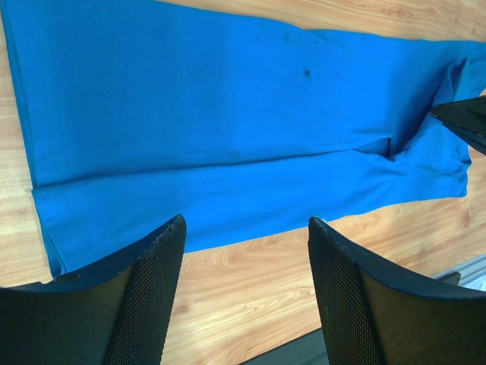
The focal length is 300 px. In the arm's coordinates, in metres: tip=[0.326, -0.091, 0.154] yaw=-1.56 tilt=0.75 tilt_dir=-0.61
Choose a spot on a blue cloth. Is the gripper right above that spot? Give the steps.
Blue cloth: pixel (248, 125)
Spot straight below the gripper: (172, 170)
Gap right in the image ≈ 0.077 m
Gap up in the image ≈ 0.037 m
Image right, in the arm's axes = (cos(yaw), sin(yaw)) = (cos(-1.56), sin(-1.56)) = (0.011, -1.000)
Image up, in the arm's axes = (-sin(yaw), cos(yaw)) = (1.000, 0.011)
Move = gap right × image right + gap up × image up = 0.077 × (0.011, -1.000) + 0.037 × (1.000, 0.011) = (0.038, -0.077) m
New position = tip + move = (0.326, -0.091) + (0.038, -0.077) = (0.364, -0.168) m
Length of the move = √(0.038² + (-0.077)²) = 0.086 m
Lined up (within 0.02 m)? 0.086 ≥ 0.02, so no
